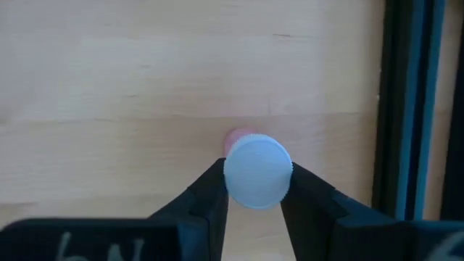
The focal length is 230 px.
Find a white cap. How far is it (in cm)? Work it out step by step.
Position in the image: (258, 166)
Edges: (258, 134), (258, 208)
Size in pixels = 208 - 134 = 74 px
True size ≈ 2.6 cm
Depth = focal length × true size / size in pixels = 230 × 2.6 / 74 = 8.1 cm
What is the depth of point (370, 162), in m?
0.15
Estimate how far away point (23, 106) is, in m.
0.13
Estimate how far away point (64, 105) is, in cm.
13.1
